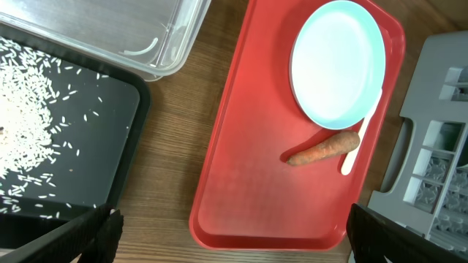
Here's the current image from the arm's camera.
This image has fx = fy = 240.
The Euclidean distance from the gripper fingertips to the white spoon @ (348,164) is 0.36 m.
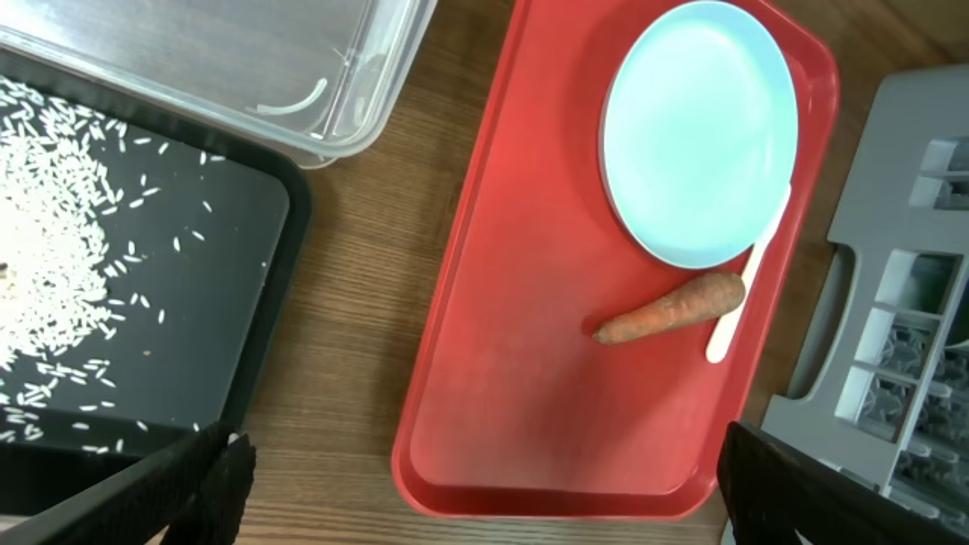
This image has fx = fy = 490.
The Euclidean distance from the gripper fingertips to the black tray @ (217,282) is 0.22 m.
